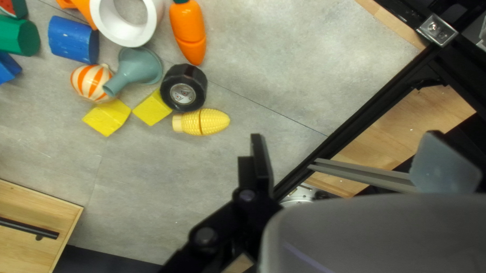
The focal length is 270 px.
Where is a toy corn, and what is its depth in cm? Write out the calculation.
Position in the image: (202, 122)
Edges: (172, 121), (230, 121)
Size in pixels = 230 - 172 = 58 px
True size ≈ 7.9 cm
Depth = focal length × true size / size in pixels = 270 × 7.9 / 58 = 36.8 cm
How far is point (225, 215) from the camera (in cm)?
10.4
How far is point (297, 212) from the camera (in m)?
0.08
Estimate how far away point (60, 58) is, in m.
0.34
